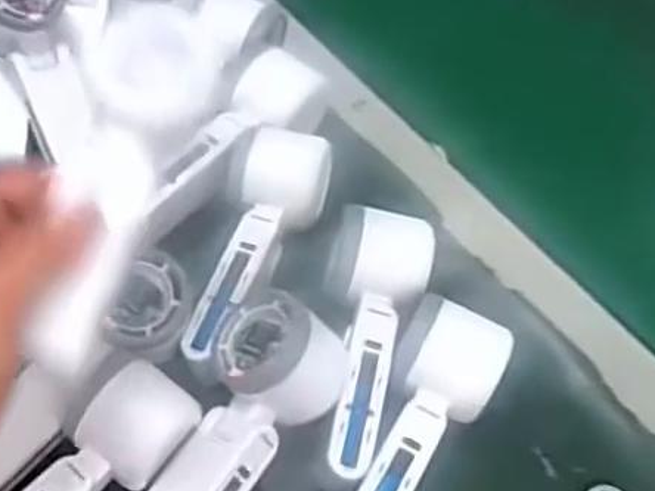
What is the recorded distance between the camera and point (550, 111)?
98.6cm

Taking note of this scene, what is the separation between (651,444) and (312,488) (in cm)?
18.9

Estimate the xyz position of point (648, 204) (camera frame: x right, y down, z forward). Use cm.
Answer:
(29.8, -3.9, 95.4)

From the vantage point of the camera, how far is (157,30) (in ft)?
1.983

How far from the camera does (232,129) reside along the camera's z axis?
1.908 ft

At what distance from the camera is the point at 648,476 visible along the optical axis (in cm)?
53.5

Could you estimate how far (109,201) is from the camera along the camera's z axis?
1.280ft

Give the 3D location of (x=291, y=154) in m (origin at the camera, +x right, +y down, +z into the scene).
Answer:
(-0.024, -0.055, 0.561)

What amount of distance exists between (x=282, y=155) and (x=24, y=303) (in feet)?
0.767

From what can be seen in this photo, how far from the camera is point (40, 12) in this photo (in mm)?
564

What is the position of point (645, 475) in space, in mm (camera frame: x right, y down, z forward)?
(167, 124, 535)

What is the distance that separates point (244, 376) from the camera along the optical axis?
47.6 centimetres

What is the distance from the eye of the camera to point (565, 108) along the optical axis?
3.197ft

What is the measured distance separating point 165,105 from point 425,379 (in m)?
0.232

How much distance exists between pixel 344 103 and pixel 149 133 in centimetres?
16.4

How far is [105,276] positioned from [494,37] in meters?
0.684

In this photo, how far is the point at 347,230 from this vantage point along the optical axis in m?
0.547
